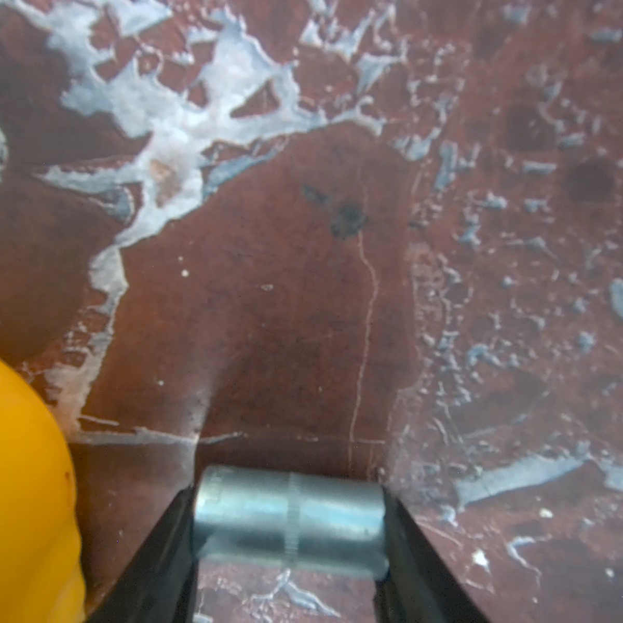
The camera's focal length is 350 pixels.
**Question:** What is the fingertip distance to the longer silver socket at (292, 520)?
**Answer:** ~0.5 in

